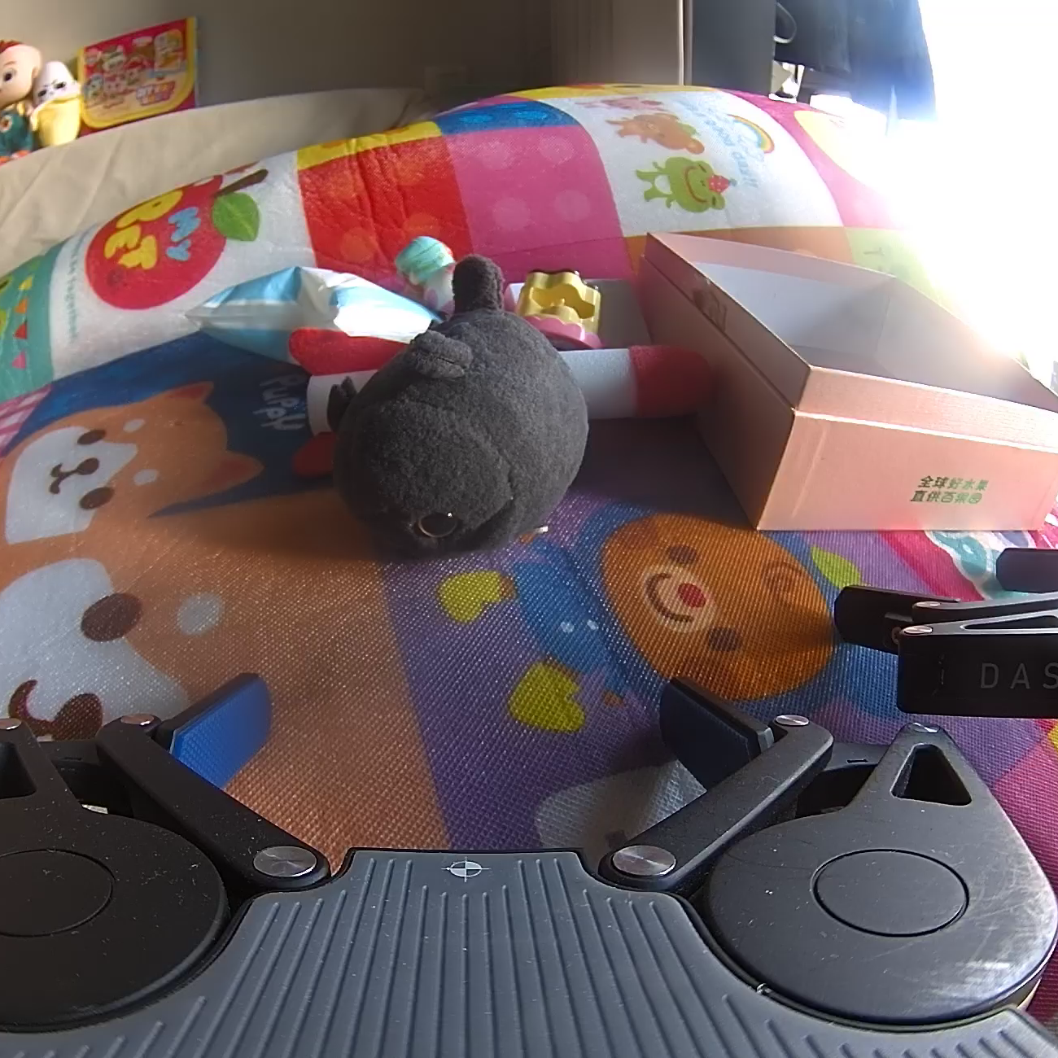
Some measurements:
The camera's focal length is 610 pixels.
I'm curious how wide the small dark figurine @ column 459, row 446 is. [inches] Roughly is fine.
Approximately 3 in.
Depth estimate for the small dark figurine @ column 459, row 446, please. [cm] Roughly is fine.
Depth: 16 cm.
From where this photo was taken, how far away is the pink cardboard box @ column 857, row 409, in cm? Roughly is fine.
Its depth is about 18 cm.
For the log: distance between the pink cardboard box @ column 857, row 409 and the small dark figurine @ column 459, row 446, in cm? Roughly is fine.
Around 14 cm.
